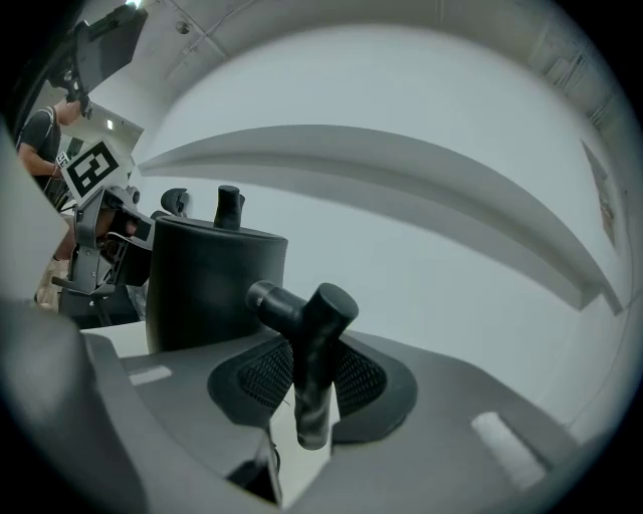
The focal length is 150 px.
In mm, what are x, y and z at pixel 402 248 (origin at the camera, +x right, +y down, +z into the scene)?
(243, -17, 420)

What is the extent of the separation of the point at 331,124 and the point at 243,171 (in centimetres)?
49.7

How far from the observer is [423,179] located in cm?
40.1

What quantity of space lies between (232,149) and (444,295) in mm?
1064

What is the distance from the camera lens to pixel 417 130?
0.901ft

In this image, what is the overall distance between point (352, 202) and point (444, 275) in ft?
1.21

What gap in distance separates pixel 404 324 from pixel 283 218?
53.7cm

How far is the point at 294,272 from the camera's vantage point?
509 mm

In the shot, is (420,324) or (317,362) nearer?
(317,362)

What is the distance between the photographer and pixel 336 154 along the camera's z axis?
0.46m

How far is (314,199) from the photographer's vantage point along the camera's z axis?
51.3cm

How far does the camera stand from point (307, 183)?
52.7cm

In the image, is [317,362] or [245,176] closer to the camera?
[317,362]

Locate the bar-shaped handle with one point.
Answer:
(324, 311)

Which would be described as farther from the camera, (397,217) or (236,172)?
(236,172)

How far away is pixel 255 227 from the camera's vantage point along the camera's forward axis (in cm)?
57.4

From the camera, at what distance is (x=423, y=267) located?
0.40 metres

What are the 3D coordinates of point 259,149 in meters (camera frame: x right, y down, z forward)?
(-0.268, -0.462, 0.563)
